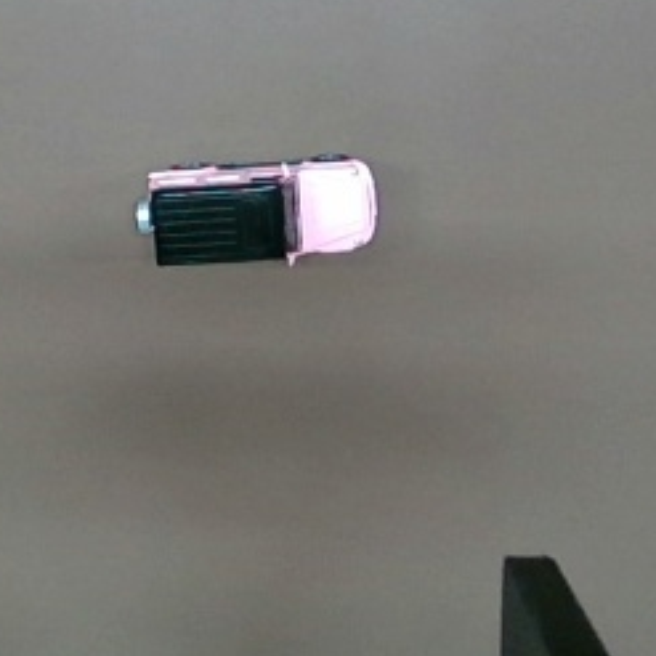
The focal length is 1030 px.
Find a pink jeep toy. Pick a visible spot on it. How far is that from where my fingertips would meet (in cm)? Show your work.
Where the fingertips would meet: at (201, 573), depth ≈ 16.4 cm
Pink jeep toy: at (208, 213), depth ≈ 54.9 cm
Forward = object depth − fingertip depth = 54.9 − 16.4 = 38.5 cm
Right of the fingertips ≈ -2.0 cm
Down from the fingertips ≈ -4.7 cm
Distance = √(forward² + right² + down²) = √(38.5² + (-2.0)² + (-4.7)²) = 38.8 cm
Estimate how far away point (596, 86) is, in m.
0.577
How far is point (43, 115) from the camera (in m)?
0.587
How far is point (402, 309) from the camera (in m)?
0.602
